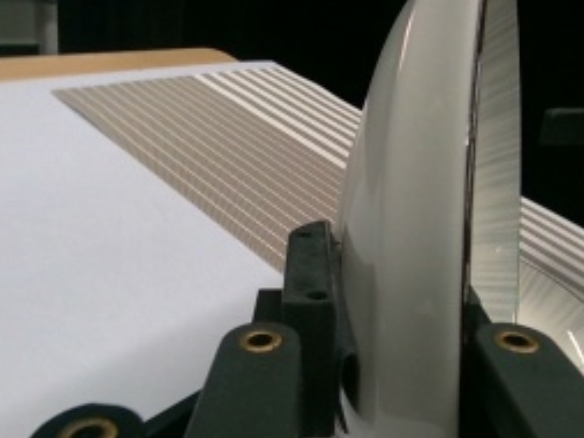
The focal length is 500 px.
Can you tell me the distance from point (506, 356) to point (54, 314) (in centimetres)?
22.8

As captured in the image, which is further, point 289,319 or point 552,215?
point 552,215

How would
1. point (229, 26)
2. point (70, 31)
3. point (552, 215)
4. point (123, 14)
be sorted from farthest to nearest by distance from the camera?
point (70, 31), point (123, 14), point (229, 26), point (552, 215)

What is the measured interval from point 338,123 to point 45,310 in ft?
1.179

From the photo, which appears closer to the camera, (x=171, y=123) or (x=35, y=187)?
(x=35, y=187)

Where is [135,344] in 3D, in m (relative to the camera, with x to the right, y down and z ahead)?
(-0.075, 0.060, 0.239)

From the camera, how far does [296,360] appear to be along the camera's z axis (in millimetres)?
68

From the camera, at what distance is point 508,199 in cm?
21.7

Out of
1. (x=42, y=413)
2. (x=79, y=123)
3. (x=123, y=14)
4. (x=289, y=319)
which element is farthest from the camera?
(x=123, y=14)

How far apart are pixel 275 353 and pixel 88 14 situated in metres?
1.810

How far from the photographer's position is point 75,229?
29.7cm

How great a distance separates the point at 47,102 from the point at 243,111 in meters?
0.170

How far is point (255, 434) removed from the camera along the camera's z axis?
0.054 m

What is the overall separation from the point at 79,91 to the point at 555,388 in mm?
459

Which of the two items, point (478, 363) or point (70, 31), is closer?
point (478, 363)

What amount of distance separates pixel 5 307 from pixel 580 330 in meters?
0.312

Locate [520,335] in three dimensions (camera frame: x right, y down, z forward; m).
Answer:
(0.034, 0.017, 0.072)

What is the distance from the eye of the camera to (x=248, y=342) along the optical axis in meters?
0.072

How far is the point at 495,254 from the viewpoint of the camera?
211 mm

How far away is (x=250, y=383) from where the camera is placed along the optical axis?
63 mm

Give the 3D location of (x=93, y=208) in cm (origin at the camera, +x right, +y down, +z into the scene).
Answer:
(-12.4, -0.6, 31.8)

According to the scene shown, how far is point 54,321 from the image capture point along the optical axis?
0.785ft

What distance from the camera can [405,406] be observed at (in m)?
0.072
